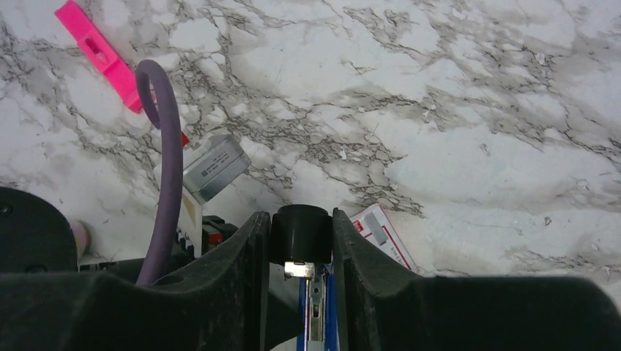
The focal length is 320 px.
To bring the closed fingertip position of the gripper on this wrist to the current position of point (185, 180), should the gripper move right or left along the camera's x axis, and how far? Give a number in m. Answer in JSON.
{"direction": "left", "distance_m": 0.065}

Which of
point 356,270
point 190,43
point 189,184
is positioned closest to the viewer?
point 356,270

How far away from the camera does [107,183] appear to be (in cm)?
31.7

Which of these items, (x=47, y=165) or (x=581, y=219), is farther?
(x=47, y=165)

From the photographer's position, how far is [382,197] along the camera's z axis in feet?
0.944

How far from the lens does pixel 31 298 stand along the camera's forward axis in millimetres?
32

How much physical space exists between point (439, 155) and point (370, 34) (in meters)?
0.137

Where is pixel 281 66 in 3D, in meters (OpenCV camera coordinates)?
(-0.031, -0.111, 0.318)

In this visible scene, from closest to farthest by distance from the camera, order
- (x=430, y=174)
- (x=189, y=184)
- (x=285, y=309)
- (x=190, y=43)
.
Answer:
(x=189, y=184) < (x=285, y=309) < (x=430, y=174) < (x=190, y=43)

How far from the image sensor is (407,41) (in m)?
0.309

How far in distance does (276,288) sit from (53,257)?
0.628ft

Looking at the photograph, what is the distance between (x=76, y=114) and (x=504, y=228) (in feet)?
1.429

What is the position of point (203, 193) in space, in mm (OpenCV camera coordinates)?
(-62, 9, 181)

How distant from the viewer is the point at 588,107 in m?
0.282

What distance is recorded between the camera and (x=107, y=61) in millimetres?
322

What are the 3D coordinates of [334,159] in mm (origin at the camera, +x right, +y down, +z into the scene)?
(20, -16, 298)

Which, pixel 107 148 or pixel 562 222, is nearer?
pixel 562 222

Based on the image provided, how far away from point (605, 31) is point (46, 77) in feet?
1.853

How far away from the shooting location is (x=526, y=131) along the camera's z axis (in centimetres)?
28.4

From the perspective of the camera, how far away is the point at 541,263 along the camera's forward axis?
266mm

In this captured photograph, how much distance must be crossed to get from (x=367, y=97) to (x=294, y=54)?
0.286ft

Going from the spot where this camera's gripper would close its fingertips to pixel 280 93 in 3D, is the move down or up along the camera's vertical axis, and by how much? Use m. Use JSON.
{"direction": "up", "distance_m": 0.101}

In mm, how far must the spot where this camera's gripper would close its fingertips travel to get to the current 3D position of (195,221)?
71

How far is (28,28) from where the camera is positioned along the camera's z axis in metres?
0.356

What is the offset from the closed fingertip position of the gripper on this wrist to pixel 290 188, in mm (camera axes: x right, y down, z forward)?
(-15, -9, 148)

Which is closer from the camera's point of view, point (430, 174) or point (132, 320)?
point (132, 320)

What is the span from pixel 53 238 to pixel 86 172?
246 mm
